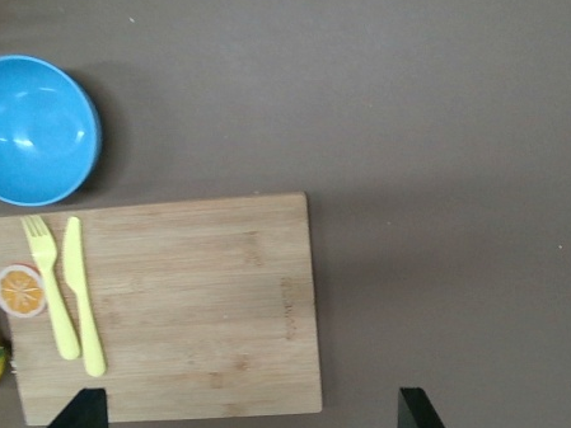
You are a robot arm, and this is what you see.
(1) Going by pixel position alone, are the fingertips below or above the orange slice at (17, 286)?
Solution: below
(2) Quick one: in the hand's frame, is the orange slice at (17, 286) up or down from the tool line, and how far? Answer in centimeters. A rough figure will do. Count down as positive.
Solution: 4
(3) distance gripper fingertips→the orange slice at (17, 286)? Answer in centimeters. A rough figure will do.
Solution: 44
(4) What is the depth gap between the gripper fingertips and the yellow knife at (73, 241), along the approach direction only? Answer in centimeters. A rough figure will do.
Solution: 33
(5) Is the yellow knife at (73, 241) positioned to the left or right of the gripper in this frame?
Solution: left
